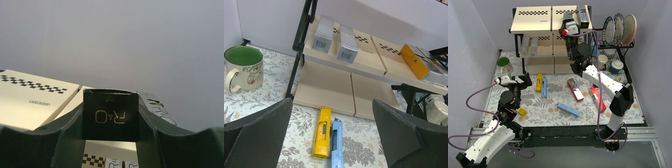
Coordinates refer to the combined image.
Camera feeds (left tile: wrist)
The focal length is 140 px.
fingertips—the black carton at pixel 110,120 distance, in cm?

3.9 centimetres.

